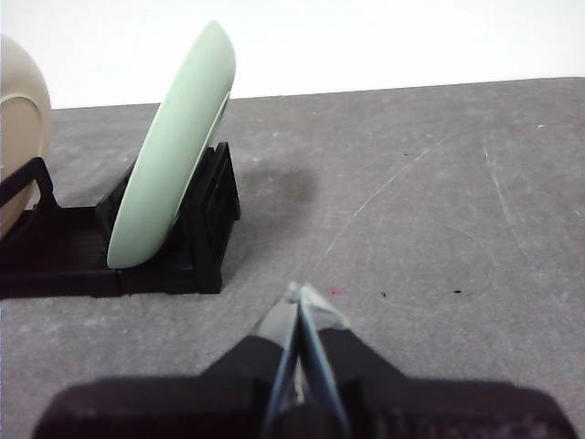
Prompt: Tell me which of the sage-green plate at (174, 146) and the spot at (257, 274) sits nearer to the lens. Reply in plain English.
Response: The sage-green plate at (174, 146) is nearer.

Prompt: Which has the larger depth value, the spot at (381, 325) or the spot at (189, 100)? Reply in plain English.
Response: I'd go with the spot at (381, 325).

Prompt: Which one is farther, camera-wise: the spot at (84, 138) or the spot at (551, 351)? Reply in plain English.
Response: The spot at (84, 138) is deeper.

